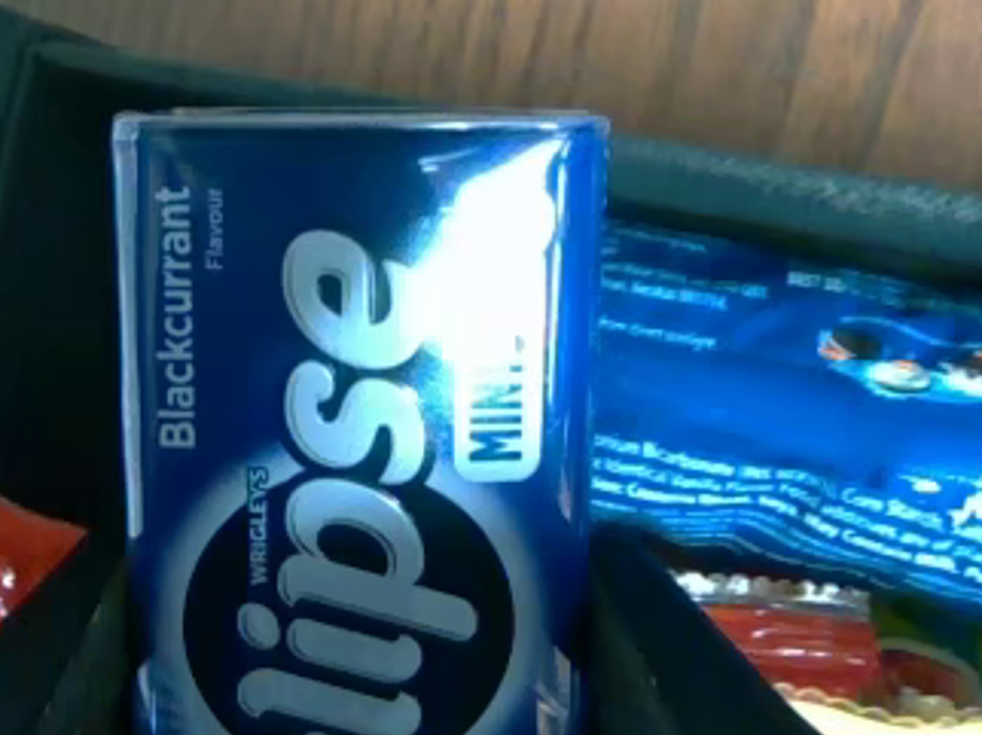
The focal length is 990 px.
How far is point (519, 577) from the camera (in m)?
0.079
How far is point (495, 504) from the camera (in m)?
0.079
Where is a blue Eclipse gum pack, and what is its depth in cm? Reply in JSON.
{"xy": [361, 245], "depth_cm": 7.7}
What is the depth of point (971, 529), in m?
0.111
